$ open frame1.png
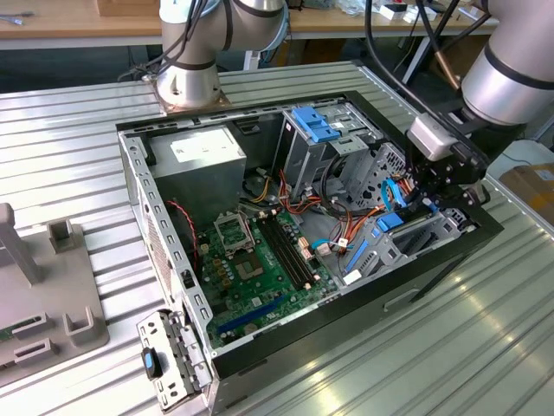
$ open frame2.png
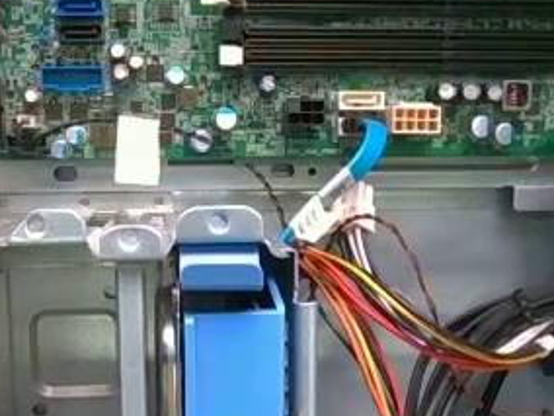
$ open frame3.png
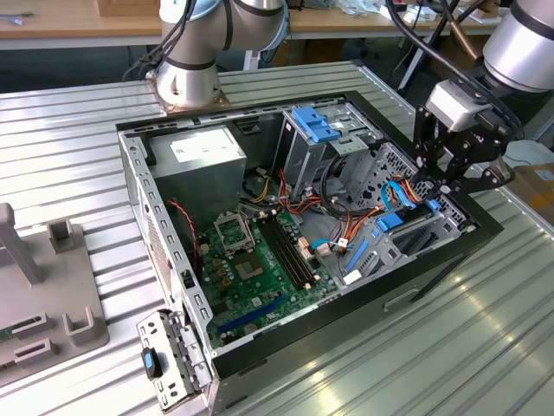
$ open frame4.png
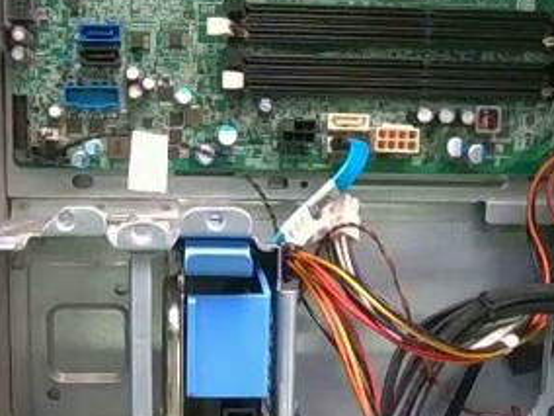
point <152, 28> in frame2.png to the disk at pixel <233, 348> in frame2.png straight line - 17 centimetres.
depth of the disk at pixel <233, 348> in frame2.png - 16 centimetres.
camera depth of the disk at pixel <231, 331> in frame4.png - 20 centimetres.
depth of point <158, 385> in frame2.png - 17 centimetres.
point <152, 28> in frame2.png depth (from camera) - 30 centimetres.
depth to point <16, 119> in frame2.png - 29 centimetres.
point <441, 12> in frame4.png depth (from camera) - 34 centimetres.
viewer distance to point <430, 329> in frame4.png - 31 centimetres.
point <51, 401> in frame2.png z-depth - 31 centimetres.
